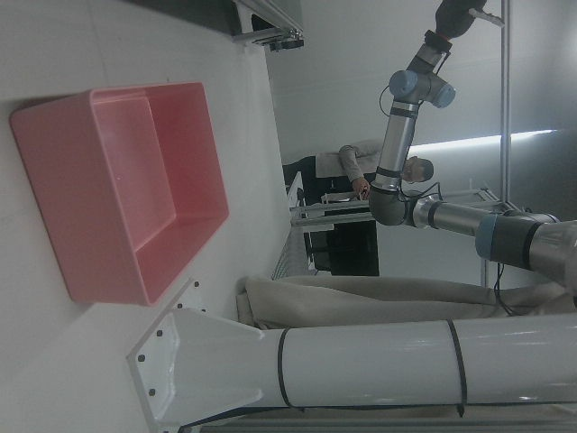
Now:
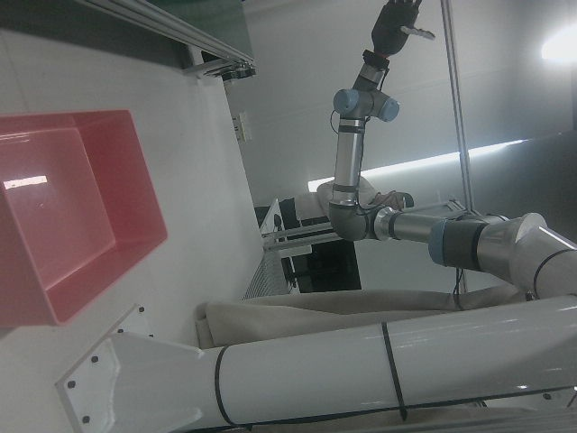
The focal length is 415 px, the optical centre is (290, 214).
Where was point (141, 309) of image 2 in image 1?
[196, 284]
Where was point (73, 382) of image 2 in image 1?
[143, 356]
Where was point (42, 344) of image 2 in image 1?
[117, 317]
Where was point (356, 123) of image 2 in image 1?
[410, 107]
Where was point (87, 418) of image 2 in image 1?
[152, 390]
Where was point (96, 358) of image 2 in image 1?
[160, 332]
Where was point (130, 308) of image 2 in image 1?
[186, 282]
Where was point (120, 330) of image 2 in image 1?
[179, 305]
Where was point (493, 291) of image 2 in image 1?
[537, 290]
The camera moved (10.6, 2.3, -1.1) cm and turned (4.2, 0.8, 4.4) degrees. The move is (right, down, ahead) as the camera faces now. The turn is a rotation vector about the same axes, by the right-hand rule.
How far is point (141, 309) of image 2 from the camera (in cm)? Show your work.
In image 1: (196, 284)
Lens distortion: small
Without the rotation = (196, 284) rotated by (-4.2, -0.8, -4.4) degrees = (195, 323)
Shift in x = 195 − 141 = 54 px
Pixels from centre = 195 − 290 = -95 px
Depth = (focal length × move right − pixels from centre × move ahead) / shift = (415 × 10.6 − (-95) × (-1.1)) / 54 = (4399 − 104.5) / 54 = 4294.5 / 54 = 79.5 cm
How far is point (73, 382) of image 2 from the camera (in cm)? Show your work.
In image 1: (143, 356)
Lens distortion: small
Without the rotation = (143, 356) rotated by (-4.2, -0.8, -4.4) degrees = (145, 403)
Shift in x = 145 − 73 = 72 px
Pixels from centre = 145 − 290 = -145 px
Depth = (focal length × move right − pixels from centre × move ahead) / shift = (415 × 10.6 − (-145) × (-1.1)) / 72 = (4399 − 159.5) / 72 = 4239.5 / 72 = 58.9 cm
